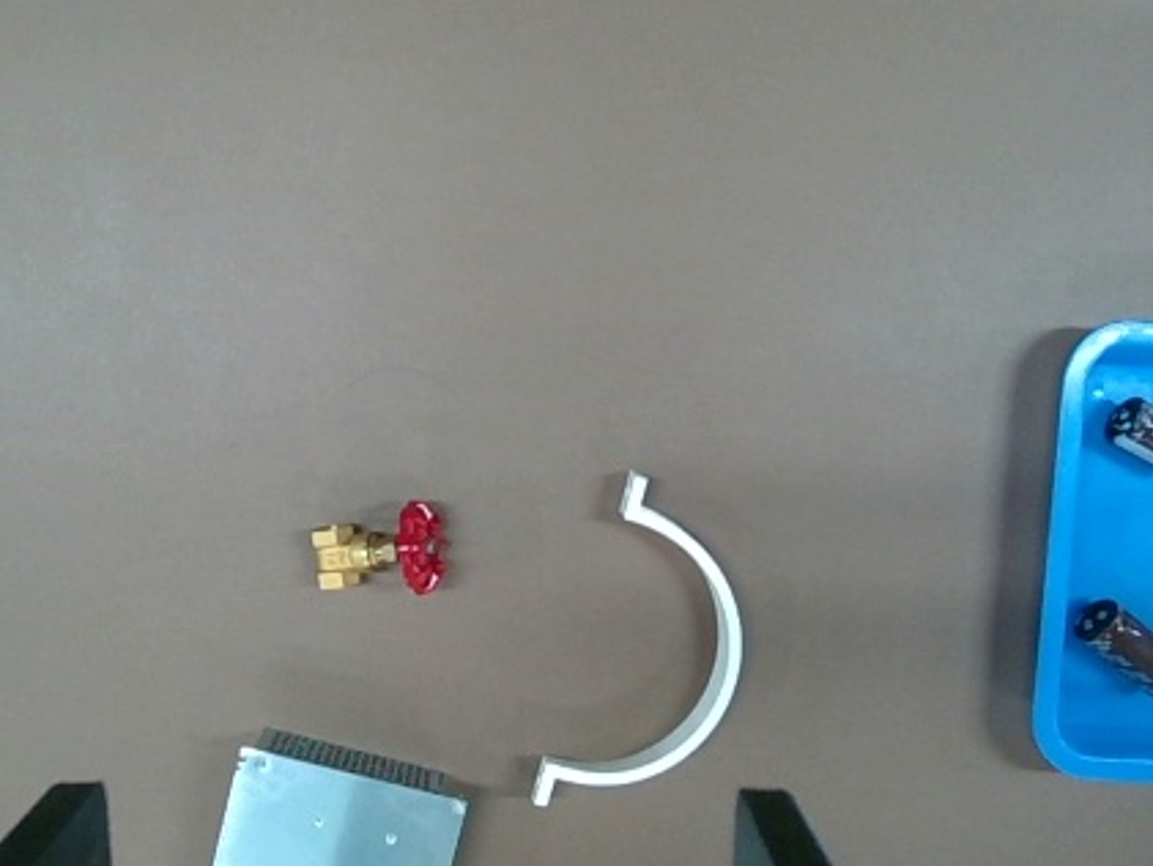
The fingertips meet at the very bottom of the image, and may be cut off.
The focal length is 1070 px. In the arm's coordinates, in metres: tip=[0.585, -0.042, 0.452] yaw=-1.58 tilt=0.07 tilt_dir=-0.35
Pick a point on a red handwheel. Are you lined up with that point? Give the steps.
Red handwheel: pixel (420, 527)
Where the gripper would land: (454, 535)
Gap right in the picture ~ -0.018 m
Gap up in the picture ~ 0.009 m
Picture right, in the arm's axes = (cos(yaw), sin(yaw)) = (cos(-1.58), sin(-1.58)) = (-0.009, -1.000)
Picture up, in the arm's axes = (-sin(yaw), cos(yaw)) = (1.000, -0.009)
Move = gap right * picture right + gap up * picture up = -0.018 * (-0.009, -1.000) + 0.009 * (1.000, -0.009) = (0.009, 0.018) m
Target = tip + move = (0.585, -0.042) + (0.009, 0.018) = (0.594, -0.024) m
Length of the move = sqrt(0.009**2 + 0.018**2) = 0.02012 m
Lined up (within 0.02 m)? 0.02012 >= 0.02, so no
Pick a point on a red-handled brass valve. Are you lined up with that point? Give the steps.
Red-handled brass valve: pixel (349, 554)
Where the gripper would land: (454, 535)
Gap right in the picture ~ -0.059 m
Gap up in the picture ~ -0.008 m
Picture right, in the arm's axes = (cos(yaw), sin(yaw)) = (cos(-1.58), sin(-1.58)) = (-0.009, -1.000)
Picture up, in the arm's axes = (-sin(yaw), cos(yaw)) = (1.000, -0.009)
Move = gap right * picture right + gap up * picture up = -0.059 * (-0.009, -1.000) + (-0.008) * (1.000, -0.009) = (-0.007, 0.059) m
Target = tip + move = (0.585, -0.042) + (-0.007, 0.059) = (0.578, 0.017) m
Length of the move = sqrt((-0.007)**2 + 0.059**2) = 0.059 m
Lined up (within 0.02 m)? 0.059 >= 0.02, so no
